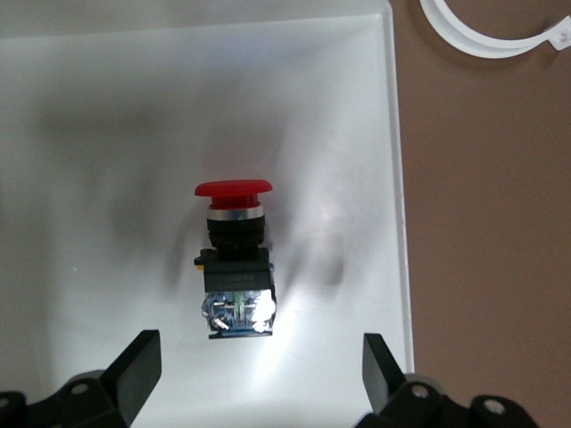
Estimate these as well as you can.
From the viewpoint, the spot at pixel (513, 105) is farther than the red-capped button at pixel (234, 259) by approximately seventeen centimetres.
From the viewpoint, the spot at pixel (466, 399) is farther than the spot at pixel (69, 356) by approximately seventeen centimetres.
From the viewpoint, the spot at pixel (472, 78) is farther than the spot at pixel (44, 348) by approximately fourteen centimetres.
In the real scene, the red-capped button at pixel (234, 259) and the spot at pixel (69, 356) are separated by twelve centimetres, point to point.
The segment joining the spot at pixel (37, 200) and the drawer floor at pixel (107, 135) has a length of five centimetres.
